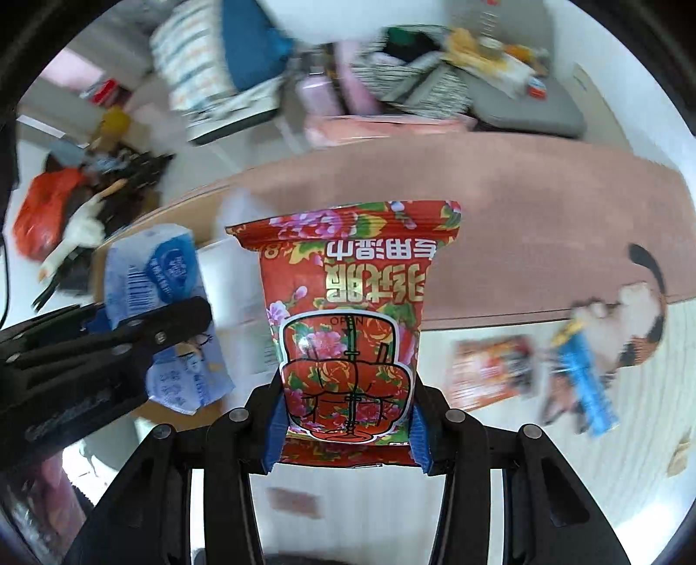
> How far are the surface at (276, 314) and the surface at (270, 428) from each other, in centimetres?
3.7
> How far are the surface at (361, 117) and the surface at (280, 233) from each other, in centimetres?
80.2
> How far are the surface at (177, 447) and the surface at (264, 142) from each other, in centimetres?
143.7
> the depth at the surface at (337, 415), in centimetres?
9.1
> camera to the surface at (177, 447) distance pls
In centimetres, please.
6.2
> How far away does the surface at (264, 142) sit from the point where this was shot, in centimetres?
118.0
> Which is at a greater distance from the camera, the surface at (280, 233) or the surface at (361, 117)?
surface at (361, 117)
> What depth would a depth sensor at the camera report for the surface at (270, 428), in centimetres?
7.3
